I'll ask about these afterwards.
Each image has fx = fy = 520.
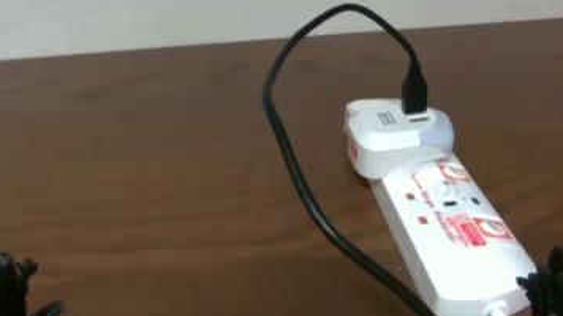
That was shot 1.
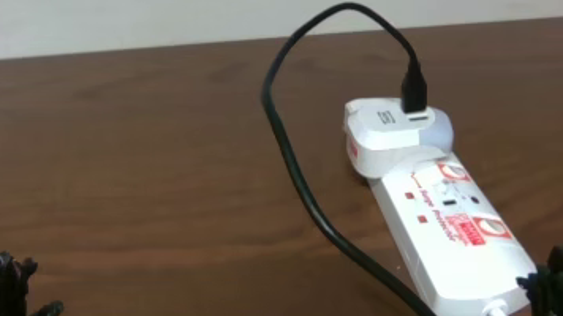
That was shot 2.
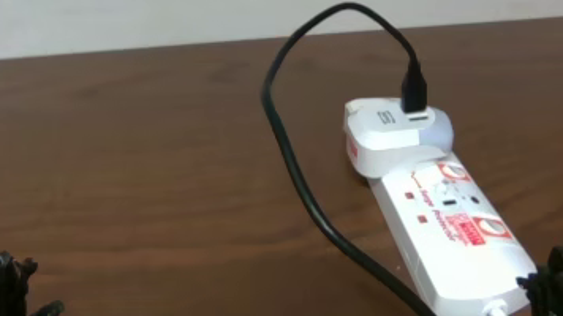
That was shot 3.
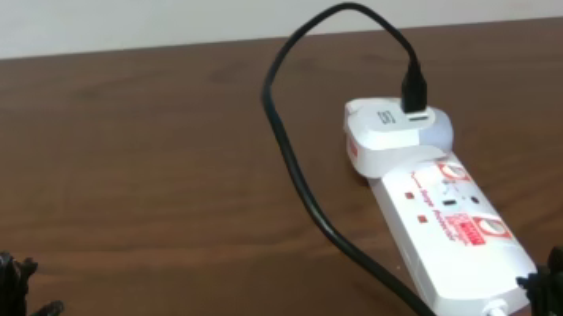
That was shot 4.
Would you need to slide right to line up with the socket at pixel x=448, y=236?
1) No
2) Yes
2
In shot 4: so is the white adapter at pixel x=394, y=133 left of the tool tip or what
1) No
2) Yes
1
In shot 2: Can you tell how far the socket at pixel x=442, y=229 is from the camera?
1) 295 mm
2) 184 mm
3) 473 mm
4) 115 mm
1
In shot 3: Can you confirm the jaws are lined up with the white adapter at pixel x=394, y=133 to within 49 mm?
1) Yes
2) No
2
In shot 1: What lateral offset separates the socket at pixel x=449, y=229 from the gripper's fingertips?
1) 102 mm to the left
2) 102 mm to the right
2
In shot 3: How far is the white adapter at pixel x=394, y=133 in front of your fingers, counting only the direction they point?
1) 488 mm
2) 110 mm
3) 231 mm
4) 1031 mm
3
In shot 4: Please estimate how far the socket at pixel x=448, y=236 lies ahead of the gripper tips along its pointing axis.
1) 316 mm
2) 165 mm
2
